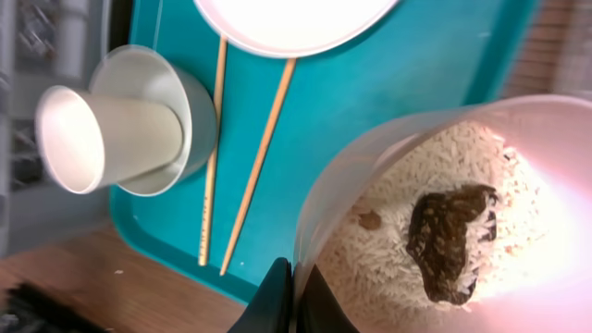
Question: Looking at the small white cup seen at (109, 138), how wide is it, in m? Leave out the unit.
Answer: 0.067

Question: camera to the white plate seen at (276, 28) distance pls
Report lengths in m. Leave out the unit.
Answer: 0.236

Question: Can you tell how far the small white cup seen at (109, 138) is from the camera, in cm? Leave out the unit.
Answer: 20.5

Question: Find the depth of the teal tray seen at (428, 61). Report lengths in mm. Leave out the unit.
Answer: 216

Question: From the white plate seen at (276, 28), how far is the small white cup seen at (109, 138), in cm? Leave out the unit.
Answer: 14.7

